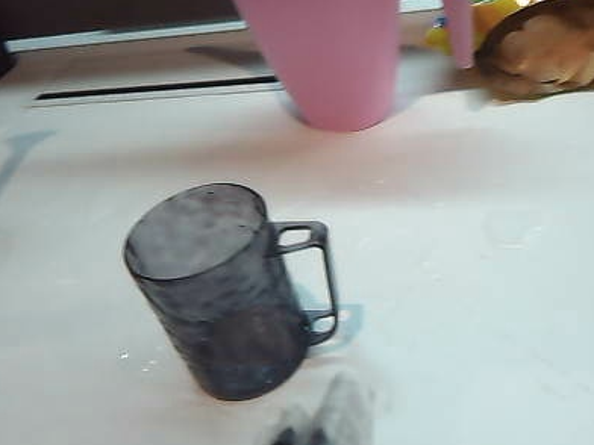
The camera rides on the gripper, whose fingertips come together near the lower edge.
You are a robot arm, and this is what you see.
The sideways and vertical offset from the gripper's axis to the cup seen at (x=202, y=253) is 9 cm left and 15 cm down.
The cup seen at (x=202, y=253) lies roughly 29 cm from the fingertips.
